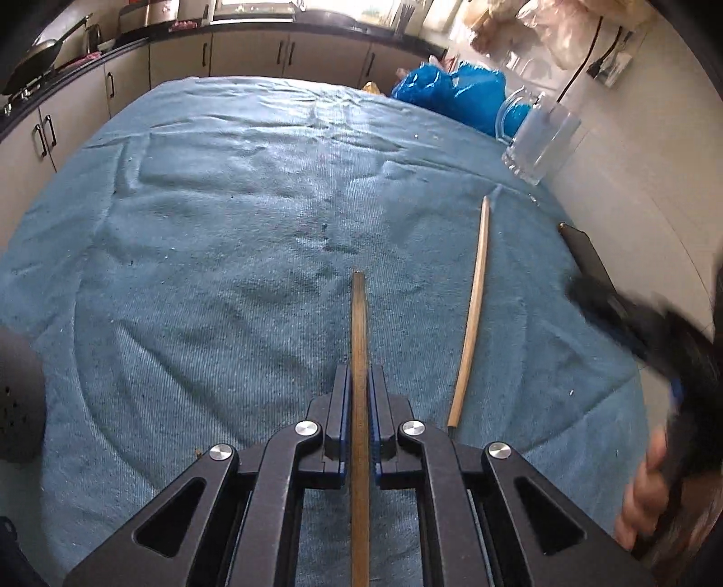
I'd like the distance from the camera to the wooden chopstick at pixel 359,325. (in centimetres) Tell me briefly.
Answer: 14.0 centimeters or so.
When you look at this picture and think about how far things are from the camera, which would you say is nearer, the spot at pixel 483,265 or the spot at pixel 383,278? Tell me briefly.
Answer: The spot at pixel 383,278, I think.
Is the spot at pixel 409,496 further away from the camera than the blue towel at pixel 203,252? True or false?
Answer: false
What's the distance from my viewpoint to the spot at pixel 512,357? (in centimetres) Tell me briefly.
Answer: That's 16.6 centimeters.
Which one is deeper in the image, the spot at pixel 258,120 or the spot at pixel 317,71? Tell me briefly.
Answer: Looks like the spot at pixel 317,71.
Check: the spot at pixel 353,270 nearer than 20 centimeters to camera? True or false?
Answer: true
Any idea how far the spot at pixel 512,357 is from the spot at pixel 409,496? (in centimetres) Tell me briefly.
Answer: It comes to 11.4 centimeters.
